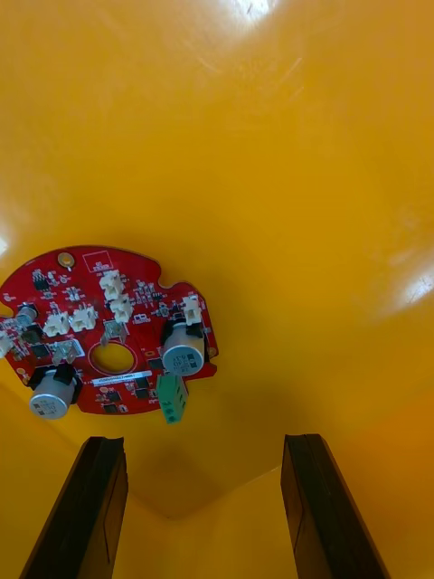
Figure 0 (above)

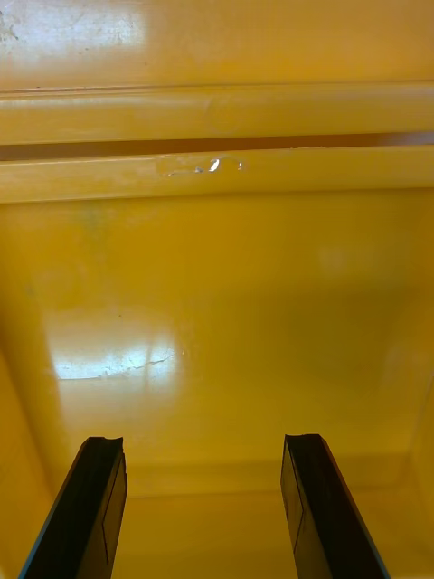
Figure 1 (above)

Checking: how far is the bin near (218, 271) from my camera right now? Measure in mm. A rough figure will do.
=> From the viewpoint of this photo, the bin near (218, 271) is 215 mm away.
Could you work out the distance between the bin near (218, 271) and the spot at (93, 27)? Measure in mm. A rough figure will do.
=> The segment joining the bin near (218, 271) and the spot at (93, 27) has a length of 137 mm.
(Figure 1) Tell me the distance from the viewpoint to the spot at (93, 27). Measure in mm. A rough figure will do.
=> The spot at (93, 27) lies at roughly 161 mm from the camera.
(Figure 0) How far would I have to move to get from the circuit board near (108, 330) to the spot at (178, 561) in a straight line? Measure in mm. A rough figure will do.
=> distance from the circuit board near (108, 330) to the spot at (178, 561) is roughly 135 mm
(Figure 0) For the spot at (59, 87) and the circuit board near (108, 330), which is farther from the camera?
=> When the spot at (59, 87) and the circuit board near (108, 330) are compared by camera distance, the farther is the circuit board near (108, 330).
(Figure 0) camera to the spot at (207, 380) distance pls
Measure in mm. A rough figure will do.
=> From the look of it, the spot at (207, 380) is 168 mm from the camera.
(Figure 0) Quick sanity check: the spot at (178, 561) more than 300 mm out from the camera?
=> no
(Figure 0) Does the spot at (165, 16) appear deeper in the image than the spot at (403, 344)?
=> no
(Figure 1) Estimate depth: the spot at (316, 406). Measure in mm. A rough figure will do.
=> The depth at the spot at (316, 406) is 264 mm.
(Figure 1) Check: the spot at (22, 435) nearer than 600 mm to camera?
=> yes
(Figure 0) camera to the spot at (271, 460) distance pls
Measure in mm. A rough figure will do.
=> The camera sees the spot at (271, 460) at a depth of 187 mm.
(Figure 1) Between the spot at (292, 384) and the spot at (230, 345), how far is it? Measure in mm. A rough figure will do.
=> The distance of the spot at (230, 345) from the spot at (292, 384) is about 58 mm.
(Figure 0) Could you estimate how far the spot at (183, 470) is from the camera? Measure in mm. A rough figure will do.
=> The distance from the camera to the spot at (183, 470) is 191 mm.
